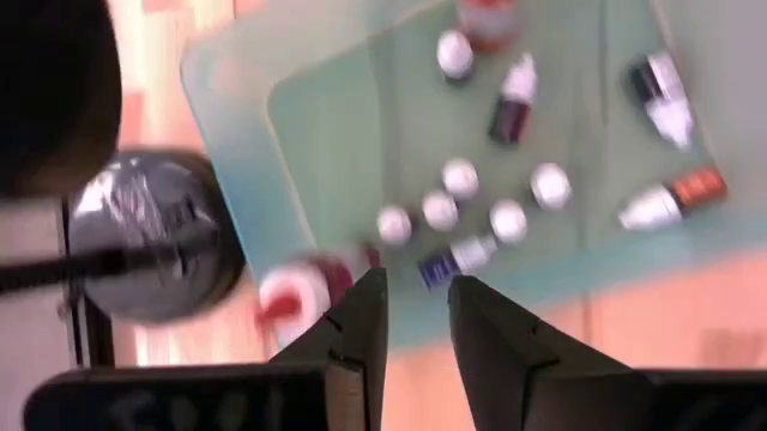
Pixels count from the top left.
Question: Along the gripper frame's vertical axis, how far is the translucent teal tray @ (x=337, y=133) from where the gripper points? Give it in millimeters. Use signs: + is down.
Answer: -22

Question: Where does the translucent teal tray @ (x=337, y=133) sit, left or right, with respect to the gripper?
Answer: left

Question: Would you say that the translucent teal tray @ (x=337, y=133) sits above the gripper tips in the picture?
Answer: yes

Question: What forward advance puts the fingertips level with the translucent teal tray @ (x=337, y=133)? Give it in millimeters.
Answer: 159

